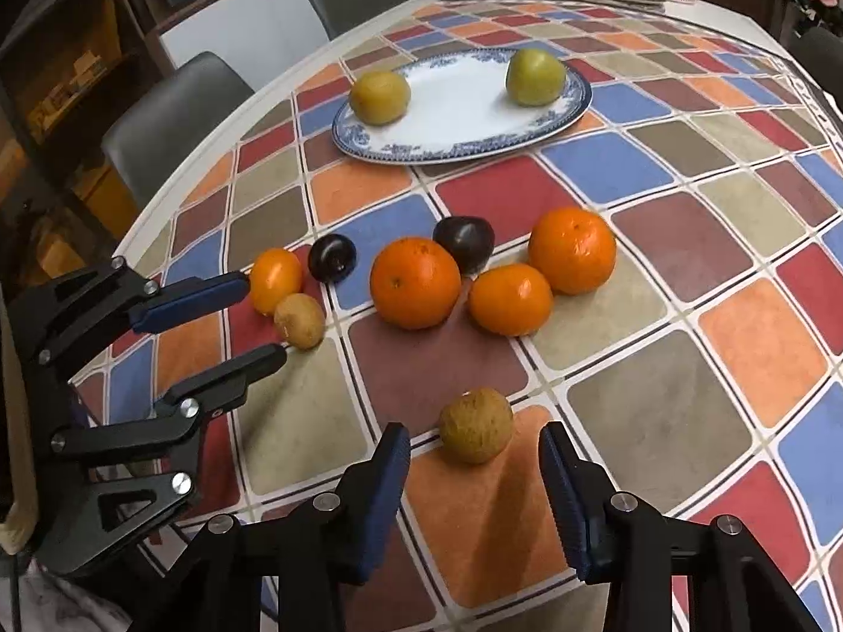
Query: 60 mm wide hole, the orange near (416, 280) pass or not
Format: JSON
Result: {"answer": true}
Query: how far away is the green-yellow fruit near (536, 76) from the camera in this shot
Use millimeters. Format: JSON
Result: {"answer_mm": 226}
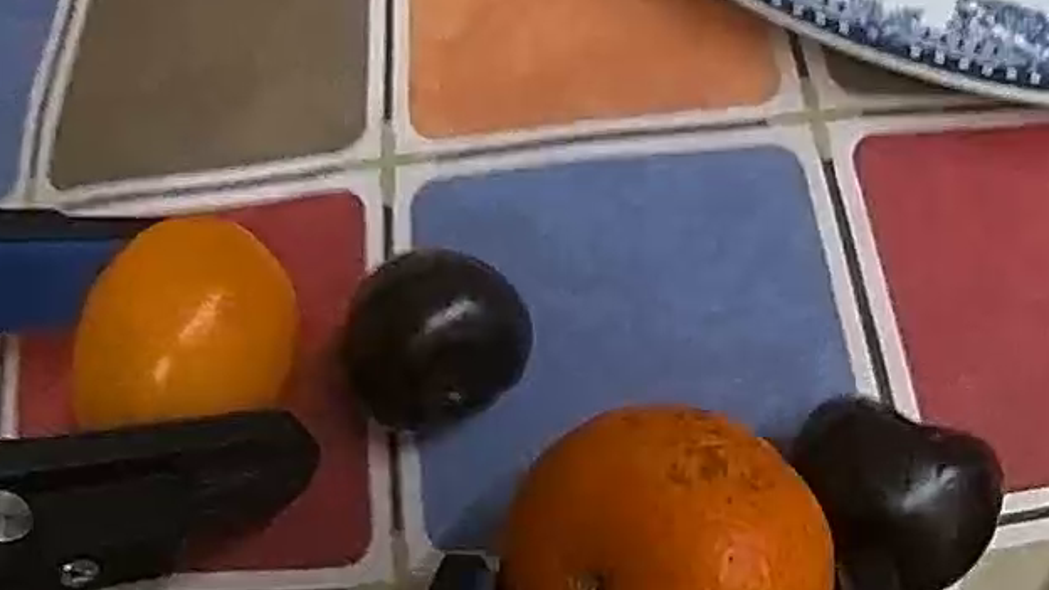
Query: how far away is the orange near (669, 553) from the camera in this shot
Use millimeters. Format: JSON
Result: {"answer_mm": 100}
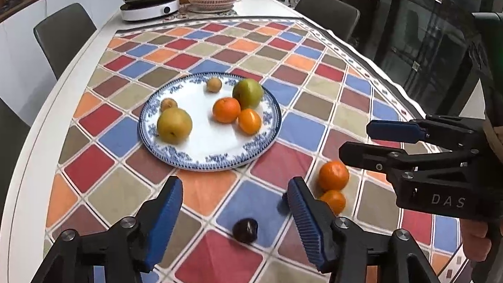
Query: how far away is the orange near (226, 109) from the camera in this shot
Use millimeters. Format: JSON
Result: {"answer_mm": 315}
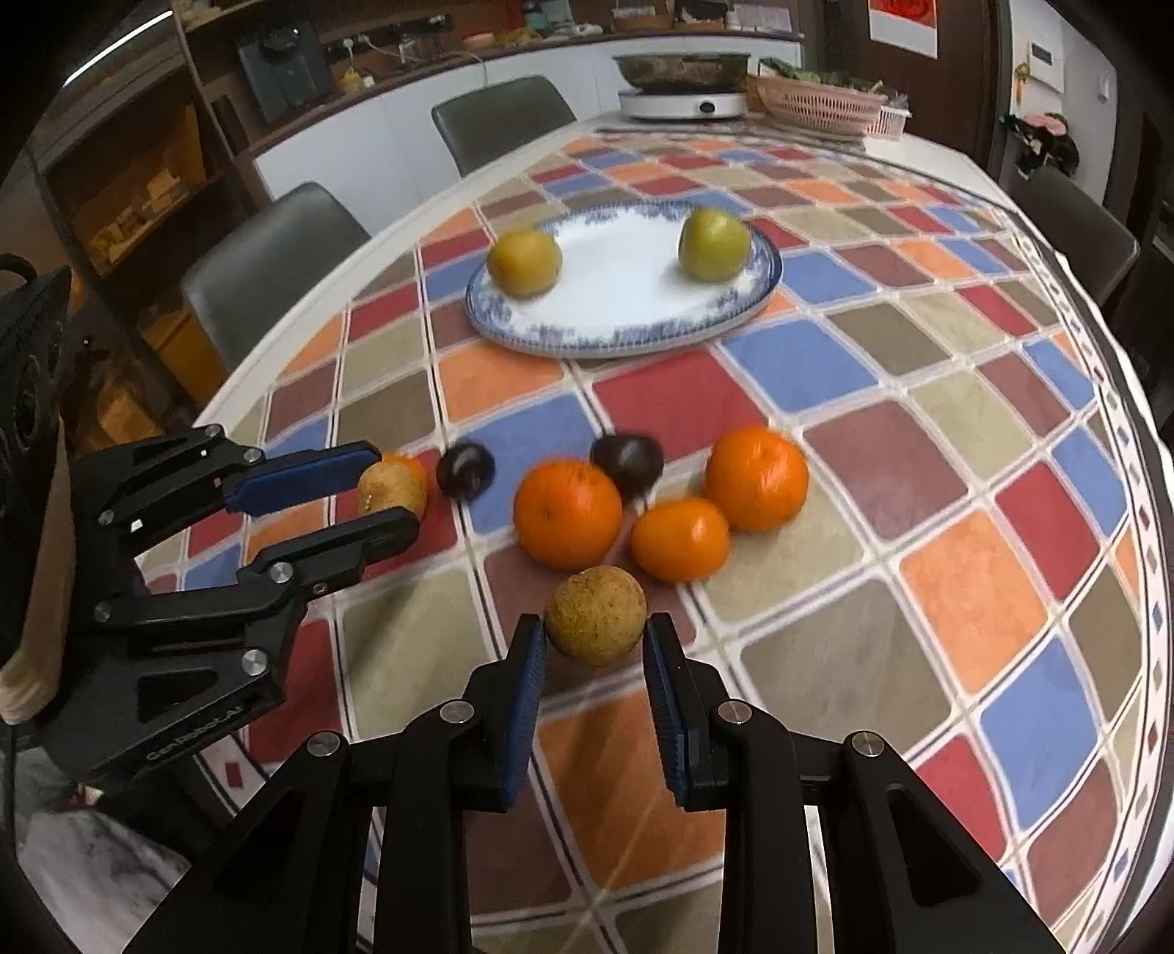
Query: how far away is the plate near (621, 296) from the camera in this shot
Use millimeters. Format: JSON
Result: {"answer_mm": 269}
